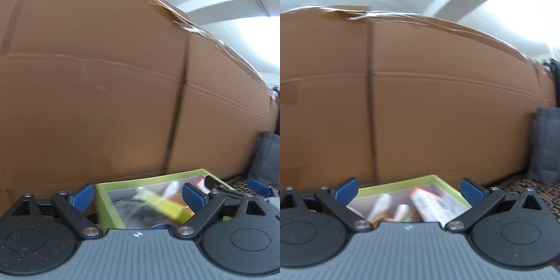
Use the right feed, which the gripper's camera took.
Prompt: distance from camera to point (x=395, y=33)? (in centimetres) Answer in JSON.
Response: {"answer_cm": 27.0}

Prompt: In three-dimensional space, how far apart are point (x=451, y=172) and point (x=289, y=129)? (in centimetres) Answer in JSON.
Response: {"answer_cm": 34.6}

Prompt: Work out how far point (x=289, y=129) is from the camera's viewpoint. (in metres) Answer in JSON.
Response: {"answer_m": 0.215}

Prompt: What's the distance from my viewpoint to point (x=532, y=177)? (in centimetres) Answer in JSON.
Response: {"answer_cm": 40.1}

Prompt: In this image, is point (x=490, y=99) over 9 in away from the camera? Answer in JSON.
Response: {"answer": true}

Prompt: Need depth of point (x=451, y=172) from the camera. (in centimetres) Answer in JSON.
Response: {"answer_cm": 35.5}

